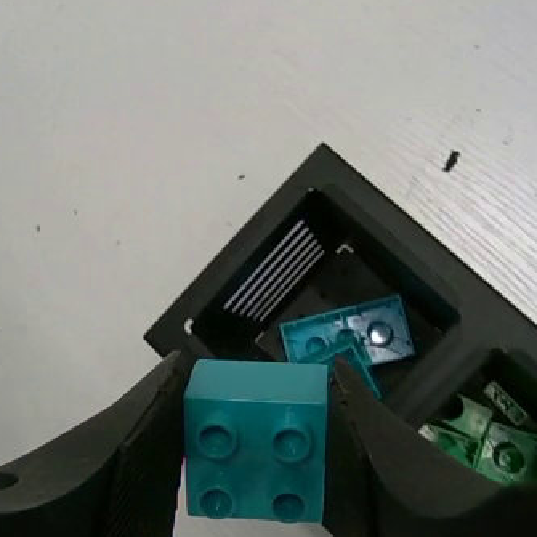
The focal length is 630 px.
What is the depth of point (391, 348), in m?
0.31
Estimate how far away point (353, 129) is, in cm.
38.0
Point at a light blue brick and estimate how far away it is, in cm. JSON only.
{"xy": [254, 415], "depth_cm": 13.0}
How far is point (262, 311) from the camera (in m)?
0.32
